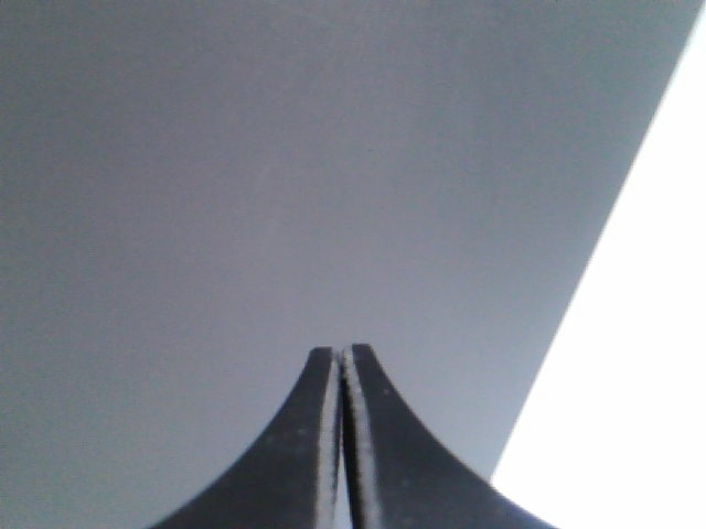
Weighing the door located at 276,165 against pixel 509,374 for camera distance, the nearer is the door located at 276,165.
